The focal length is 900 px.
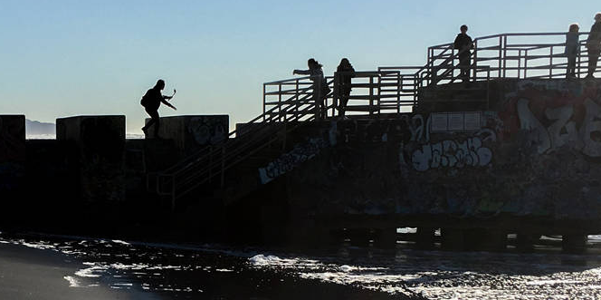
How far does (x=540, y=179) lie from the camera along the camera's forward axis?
20347 mm

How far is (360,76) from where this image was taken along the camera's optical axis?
20.6 m

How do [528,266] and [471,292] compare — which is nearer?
[471,292]

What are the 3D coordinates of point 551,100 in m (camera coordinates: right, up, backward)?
(5.66, 1.12, -20.25)

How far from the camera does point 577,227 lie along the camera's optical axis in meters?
20.3

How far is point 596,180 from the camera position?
2035cm

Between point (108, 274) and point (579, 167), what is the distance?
1155 cm

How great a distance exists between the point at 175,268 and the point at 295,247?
16.7ft

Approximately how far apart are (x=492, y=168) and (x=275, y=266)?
668cm

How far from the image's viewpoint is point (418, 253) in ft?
62.8

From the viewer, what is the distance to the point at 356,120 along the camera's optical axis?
2035cm

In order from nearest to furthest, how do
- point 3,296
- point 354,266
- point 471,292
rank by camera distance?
point 3,296
point 471,292
point 354,266

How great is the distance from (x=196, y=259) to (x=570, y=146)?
9.10 meters

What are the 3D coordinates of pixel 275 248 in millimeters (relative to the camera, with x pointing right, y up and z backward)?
(-532, -2108, -19173)

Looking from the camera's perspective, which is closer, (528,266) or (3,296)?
(3,296)

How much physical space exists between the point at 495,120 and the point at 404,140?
6.89ft

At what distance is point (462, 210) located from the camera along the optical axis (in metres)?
20.3

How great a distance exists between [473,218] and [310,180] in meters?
3.81

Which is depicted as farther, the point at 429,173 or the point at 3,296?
the point at 429,173

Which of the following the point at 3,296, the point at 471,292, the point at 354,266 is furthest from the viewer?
the point at 354,266

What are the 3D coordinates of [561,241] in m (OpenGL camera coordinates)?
(6.32, -2.21, -21.75)

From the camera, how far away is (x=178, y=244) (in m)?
19.4

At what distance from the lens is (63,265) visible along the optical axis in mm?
14247
